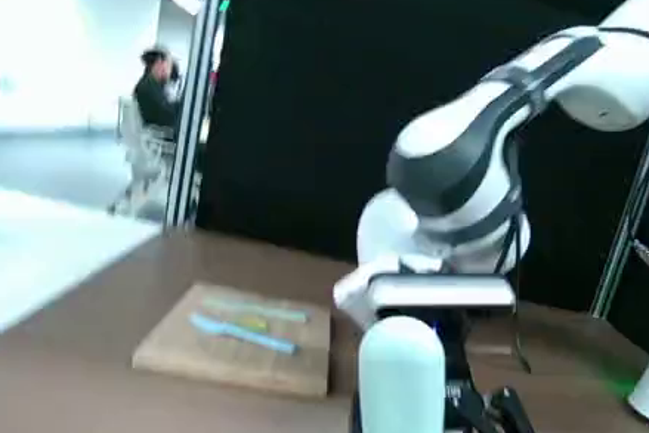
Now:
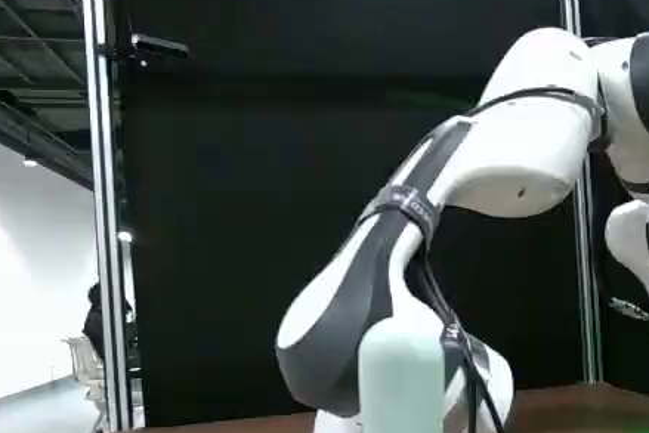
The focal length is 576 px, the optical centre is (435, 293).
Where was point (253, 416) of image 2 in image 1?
[292, 248]
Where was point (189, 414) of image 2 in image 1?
[237, 229]
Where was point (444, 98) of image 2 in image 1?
[562, 2]
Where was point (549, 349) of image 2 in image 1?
[569, 275]
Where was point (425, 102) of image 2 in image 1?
[542, 0]
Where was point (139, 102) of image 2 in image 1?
out of view
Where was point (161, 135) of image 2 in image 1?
out of view
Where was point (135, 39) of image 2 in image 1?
out of view
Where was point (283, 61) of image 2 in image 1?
out of view
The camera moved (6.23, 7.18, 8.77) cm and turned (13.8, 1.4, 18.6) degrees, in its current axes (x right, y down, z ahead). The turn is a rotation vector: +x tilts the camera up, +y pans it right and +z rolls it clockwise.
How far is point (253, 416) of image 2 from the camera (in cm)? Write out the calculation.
Match in image 1: (292, 248)
Lens distortion: small
Corrected for the turn = (292, 248) rotated by (-13.8, -1.4, -18.6) degrees = (290, 437)
Shift in x = 290 - 253 = 37 px
Pixels from centre = 290 - 435 = -145 px
Depth = (focal length × move right - pixels from centre × move ahead) / shift = (576 × 6.23 - (-145) × 8.77) / 37 = (3588.48 - (-1271.65)) / 37 = 4860.13 / 37 = 131.4 cm
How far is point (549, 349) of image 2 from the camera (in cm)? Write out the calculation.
Match in image 1: (569, 275)
Lens distortion: small
Corrected for the turn = (569, 275) rotated by (-13.8, -1.4, -18.6) degrees = (566, 372)
Shift in y = 372 - 349 = 23 px
Pixels from centre = 372 - 293 = 79 px
Depth = (focal length × move down - pixels from centre × move ahead) / shift = (576 × 7.18 - 79 × 8.77) / 23 = (4135.68 - 692.83) / 23 = 3442.85 / 23 = 149.7 cm
